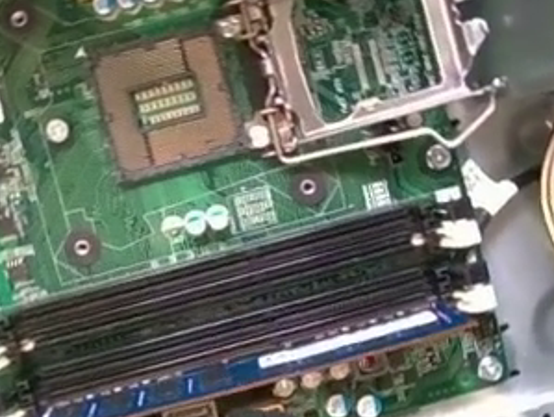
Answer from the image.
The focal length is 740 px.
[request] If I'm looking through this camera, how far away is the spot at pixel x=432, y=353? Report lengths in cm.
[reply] Around 24.8 cm.
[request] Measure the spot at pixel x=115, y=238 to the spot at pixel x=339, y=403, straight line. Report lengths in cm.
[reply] Around 8.9 cm.
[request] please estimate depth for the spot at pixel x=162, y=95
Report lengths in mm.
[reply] Around 231 mm.
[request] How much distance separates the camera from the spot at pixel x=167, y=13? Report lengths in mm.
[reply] Around 230 mm.
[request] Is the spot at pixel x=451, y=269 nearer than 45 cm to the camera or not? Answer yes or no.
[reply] Yes.
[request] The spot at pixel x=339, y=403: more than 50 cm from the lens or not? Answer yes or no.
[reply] No.
